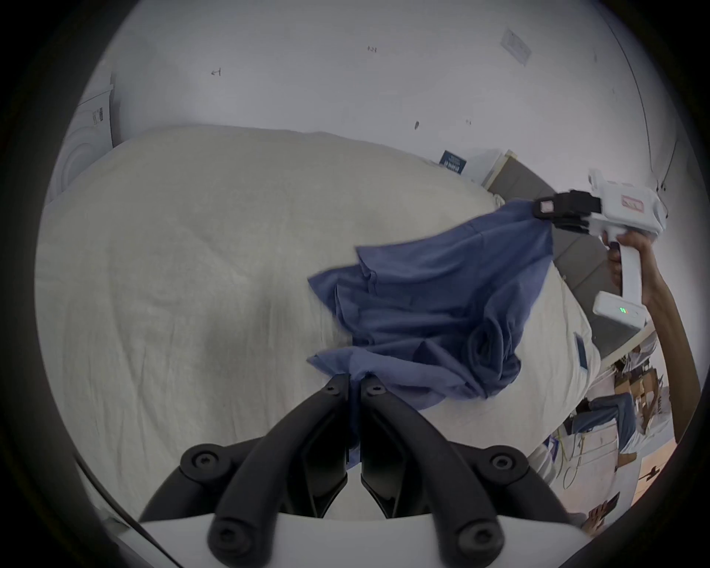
Q1. Compare the depth of the spot at pixel (287,228) and the spot at pixel (240,426); which is closer to the camera?
A1. the spot at pixel (240,426)

Q2. If you stretched a string from the spot at pixel (244,339) straight to the spot at pixel (229,199), how long would it be?
A2. 266 mm

Q3. i need the depth for the spot at pixel (315,342)
A3. 228 mm

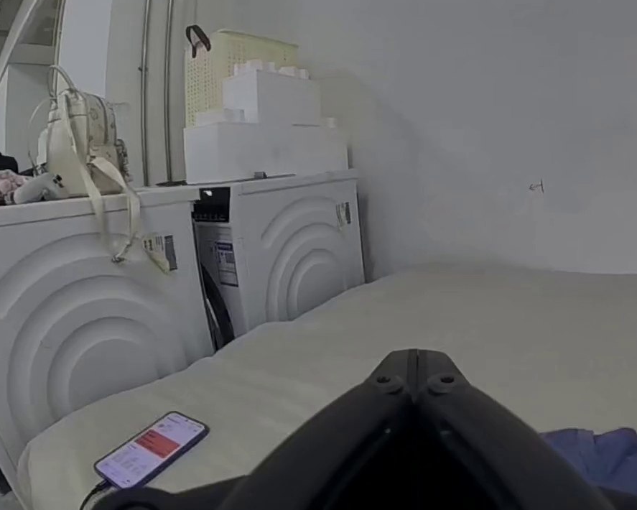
Q4. Compare the depth of the spot at pixel (546,12) and the spot at pixel (469,226); which is closer to the camera?
A4. the spot at pixel (546,12)

Q5. If you stretched a string from the spot at pixel (355,257) straight to the spot at pixel (469,226), how long would it be?
A5. 398 mm

Q6. i need the depth for the spot at pixel (355,257)
A6. 1391 mm

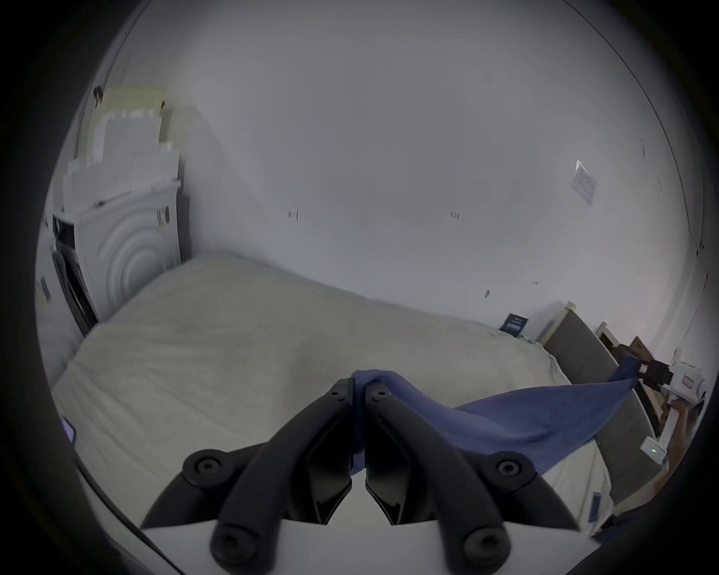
Q7. Compare the depth of the spot at pixel (371,156) and the spot at pixel (436,305); which is closer to the camera?
A7. the spot at pixel (371,156)

Q8. If you stretched a string from the spot at pixel (242,243) straight to the spot at pixel (361,100), how long would it be?
A8. 820 mm

Q9. i need the depth for the spot at pixel (361,100)
A9. 589 mm

